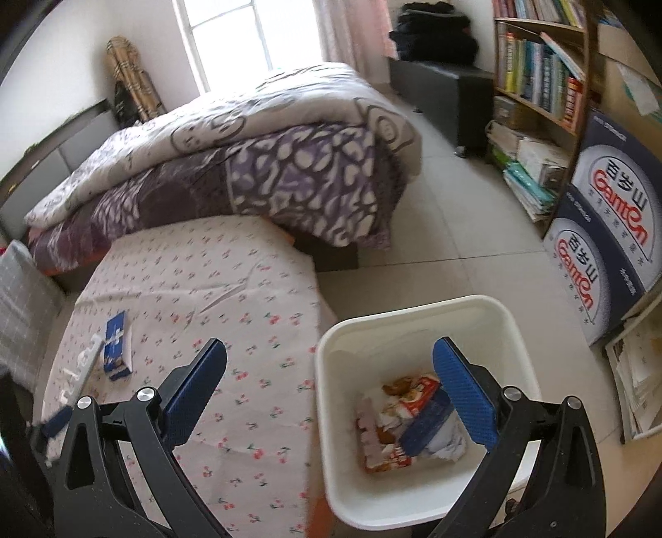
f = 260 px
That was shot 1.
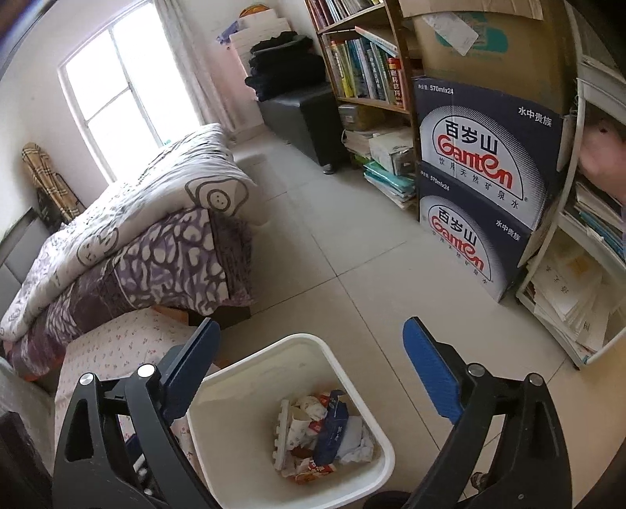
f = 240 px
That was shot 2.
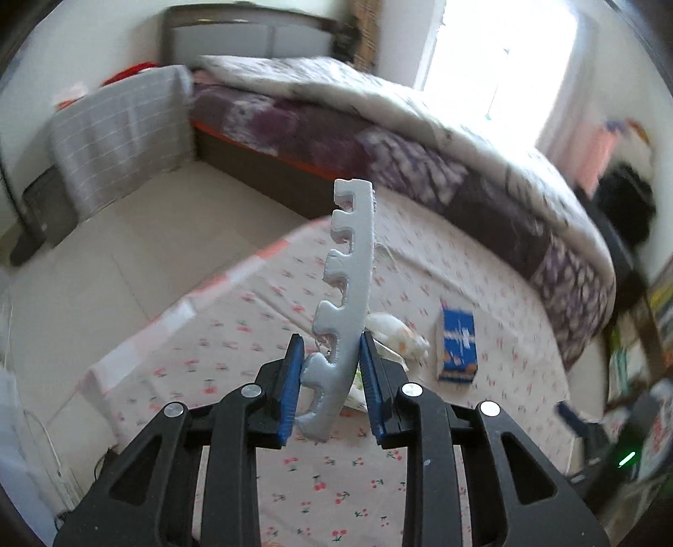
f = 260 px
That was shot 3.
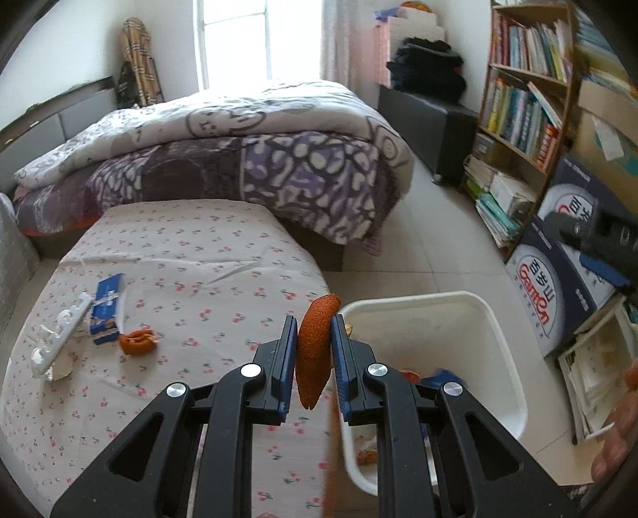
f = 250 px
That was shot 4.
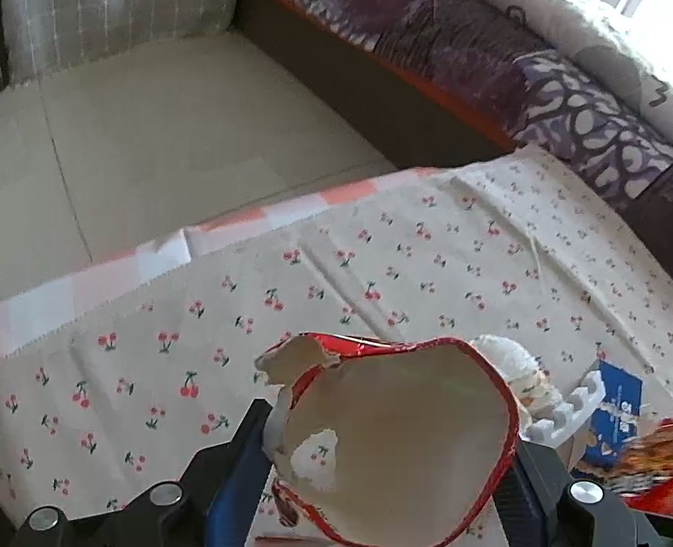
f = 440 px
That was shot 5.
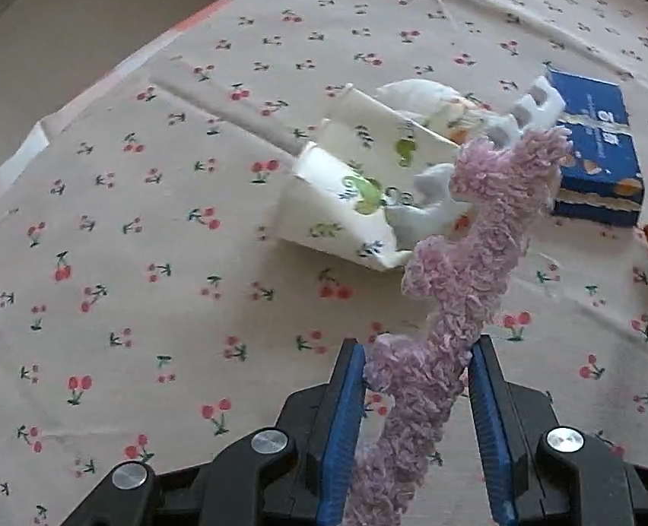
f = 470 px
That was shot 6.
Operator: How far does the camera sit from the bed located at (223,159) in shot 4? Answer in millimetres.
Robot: The distance between the camera and the bed located at (223,159) in shot 4 comes out to 437 millimetres.
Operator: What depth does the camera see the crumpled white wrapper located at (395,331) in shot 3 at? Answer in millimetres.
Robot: The distance between the camera and the crumpled white wrapper located at (395,331) in shot 3 comes out to 300 millimetres.
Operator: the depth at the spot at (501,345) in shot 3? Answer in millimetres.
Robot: Relative to the camera, the spot at (501,345) in shot 3 sits at a depth of 333 millimetres.
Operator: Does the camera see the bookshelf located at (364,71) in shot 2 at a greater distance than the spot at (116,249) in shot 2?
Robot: yes
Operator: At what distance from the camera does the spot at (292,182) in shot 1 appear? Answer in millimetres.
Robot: From the look of it, the spot at (292,182) in shot 1 is 412 millimetres from the camera.
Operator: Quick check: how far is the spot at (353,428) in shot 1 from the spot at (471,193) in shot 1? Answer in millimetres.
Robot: The straight-line distance between the spot at (353,428) in shot 1 and the spot at (471,193) in shot 1 is 821 millimetres.
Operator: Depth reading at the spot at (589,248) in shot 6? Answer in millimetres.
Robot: Seen from the camera, the spot at (589,248) in shot 6 lies at a depth of 225 millimetres.
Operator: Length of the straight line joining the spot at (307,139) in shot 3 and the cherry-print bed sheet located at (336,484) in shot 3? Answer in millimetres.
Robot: The distance of the spot at (307,139) in shot 3 from the cherry-print bed sheet located at (336,484) in shot 3 is about 735 millimetres.
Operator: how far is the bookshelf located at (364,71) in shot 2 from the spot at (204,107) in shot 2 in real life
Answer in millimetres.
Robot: The Euclidean distance from the spot at (204,107) in shot 2 to the bookshelf located at (364,71) in shot 2 measures 1708 millimetres.
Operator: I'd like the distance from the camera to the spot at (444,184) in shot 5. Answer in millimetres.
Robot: The scene depth at the spot at (444,184) in shot 5 is 423 millimetres.
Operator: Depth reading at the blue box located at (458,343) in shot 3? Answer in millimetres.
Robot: In camera coordinates, the blue box located at (458,343) in shot 3 has a depth of 308 millimetres.
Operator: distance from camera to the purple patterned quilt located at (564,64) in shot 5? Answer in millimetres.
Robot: The distance between the lens and the purple patterned quilt located at (564,64) in shot 5 is 565 millimetres.
